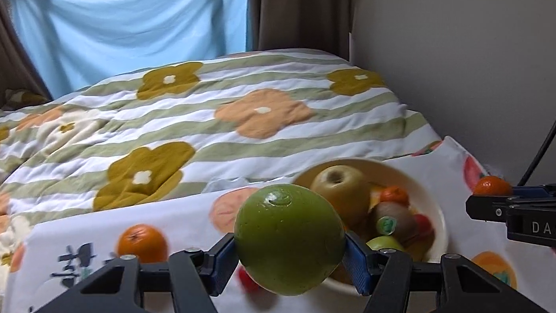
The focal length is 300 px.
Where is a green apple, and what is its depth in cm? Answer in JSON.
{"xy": [288, 232], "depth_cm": 12.4}
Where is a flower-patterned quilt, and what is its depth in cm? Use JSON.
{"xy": [149, 135], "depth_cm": 80.9}
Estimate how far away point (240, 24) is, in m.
1.440
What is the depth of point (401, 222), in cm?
29.4
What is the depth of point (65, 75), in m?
1.204
